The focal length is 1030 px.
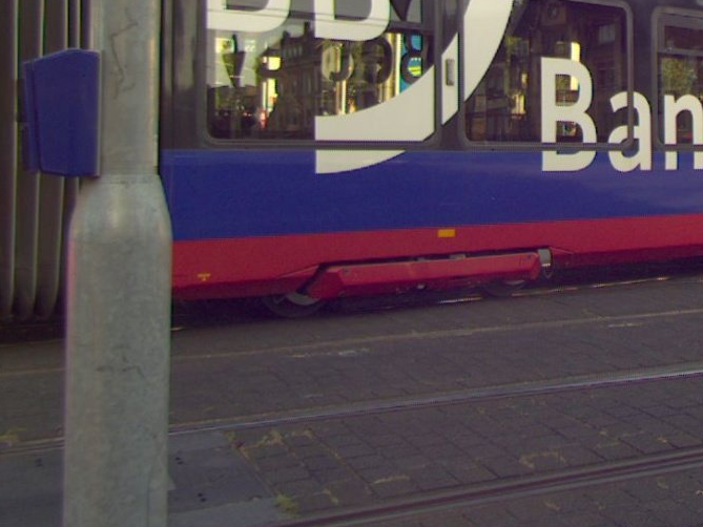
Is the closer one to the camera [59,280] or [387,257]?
[59,280]

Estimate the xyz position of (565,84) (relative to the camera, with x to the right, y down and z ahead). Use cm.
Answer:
(177, -142, 843)

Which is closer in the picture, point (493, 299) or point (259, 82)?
point (259, 82)

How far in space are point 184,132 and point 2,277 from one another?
4.54 ft

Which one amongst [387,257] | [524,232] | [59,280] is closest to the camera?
[59,280]

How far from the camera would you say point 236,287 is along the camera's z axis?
7.44 metres

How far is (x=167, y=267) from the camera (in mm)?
7158

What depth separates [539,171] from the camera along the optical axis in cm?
837

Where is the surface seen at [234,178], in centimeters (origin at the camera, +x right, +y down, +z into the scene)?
(-74, -55, 713)

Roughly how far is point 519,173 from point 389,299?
4.62 feet

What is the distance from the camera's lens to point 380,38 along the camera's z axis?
24.3 feet

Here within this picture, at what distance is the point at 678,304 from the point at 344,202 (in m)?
2.68

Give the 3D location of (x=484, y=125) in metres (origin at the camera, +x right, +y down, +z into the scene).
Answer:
(1.05, -1.04, 8.15)

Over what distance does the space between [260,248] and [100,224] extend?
1.00m

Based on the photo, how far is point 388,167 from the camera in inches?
302

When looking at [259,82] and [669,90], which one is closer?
[259,82]

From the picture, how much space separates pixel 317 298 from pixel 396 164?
1146 mm

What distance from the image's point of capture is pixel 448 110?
790 centimetres

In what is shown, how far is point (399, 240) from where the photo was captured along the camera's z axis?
7.81 metres

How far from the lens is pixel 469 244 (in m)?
8.18

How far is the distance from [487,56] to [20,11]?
3343 millimetres

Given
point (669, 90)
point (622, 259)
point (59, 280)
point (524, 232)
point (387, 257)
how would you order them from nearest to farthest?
point (59, 280), point (387, 257), point (524, 232), point (669, 90), point (622, 259)

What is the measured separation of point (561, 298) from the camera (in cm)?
828
